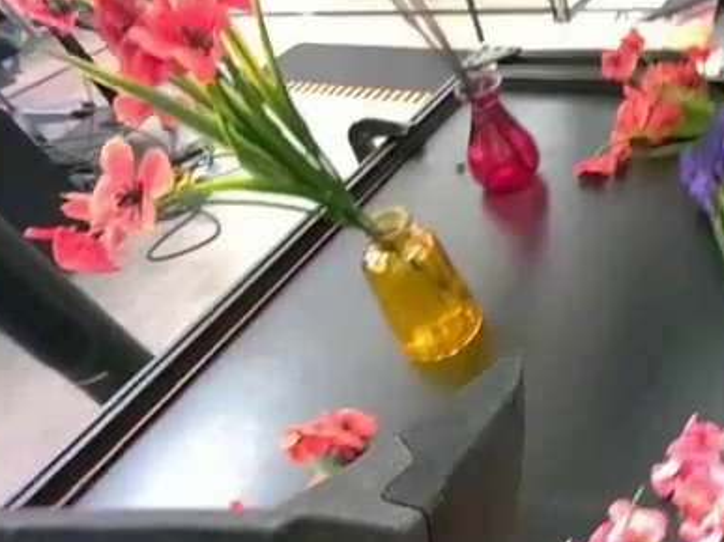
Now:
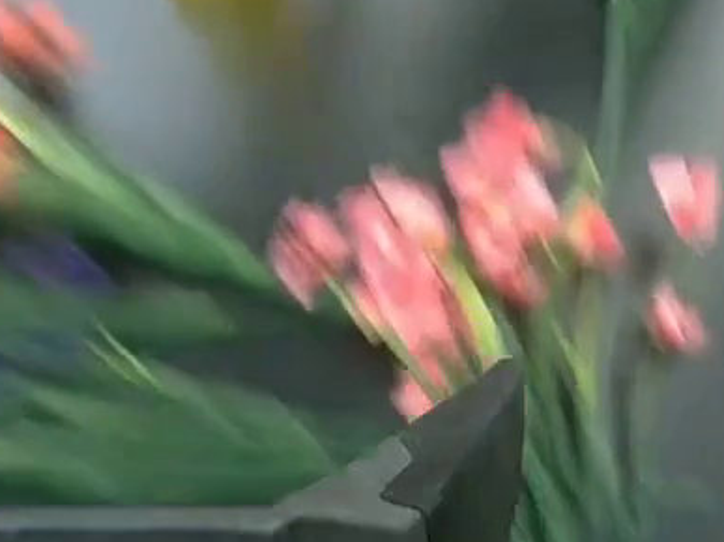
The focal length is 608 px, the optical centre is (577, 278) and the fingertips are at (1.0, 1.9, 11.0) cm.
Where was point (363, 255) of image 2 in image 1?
out of view
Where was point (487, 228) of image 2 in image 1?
[700, 524]
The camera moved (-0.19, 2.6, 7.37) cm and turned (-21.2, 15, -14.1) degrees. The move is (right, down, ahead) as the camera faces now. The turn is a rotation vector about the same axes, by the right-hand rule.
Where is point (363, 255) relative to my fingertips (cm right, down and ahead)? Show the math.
Same point in image 1: out of view, so can't triangulate
Estimated depth ≈ 23.0 cm
Right of the camera = (x - centre x) × depth / focal length = (363 - 577) × 23.0 / 608 = -8.1 cm
Down from the camera = (y - centre y) × depth / focal length = (255 - 278) × 23.0 / 608 = -0.9 cm
From the fingertips = (right, down, depth) - fingertips = (-8.1, -0.9, 23.0) - (1.0, 1.9, 11.0) = (-9.1, -2.8, 12.0) cm
Would closing now pinch that exact spot? no
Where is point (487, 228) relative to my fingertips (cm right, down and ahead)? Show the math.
Same point in image 1: (700, 524)
Lens distortion: small
With the camera's turn undone = (700, 524) rotated by (21.2, -15, 14.1) degrees = (504, 288)
Parallax in y = 288 - 228 = 60 px
Pixels from centre = 288 - 278 = 10 px
Depth = (focal length × move down - pixels from centre × move ahead) / parallax = (608 × 2.6 - 10 × 7.37) / 60 = (1580.8 - 73.7) / 60 = 1507.1 / 60 = 25.1 cm
Right of the camera = (x - centre x) × depth / focal length = (487 - 577) × 25.1 / 608 = -3.7 cm
Down from the camera = (y - centre y) × depth / focal length = (228 - 278) × 25.1 / 608 = -2.1 cm
From the fingertips = (right, down, depth) - fingertips = (-3.7, -2.1, 25.1) - (1.0, 1.9, 11.0) = (-4.7, -4.0, 14.1) cm
Would closing now pinch that exact spot? no
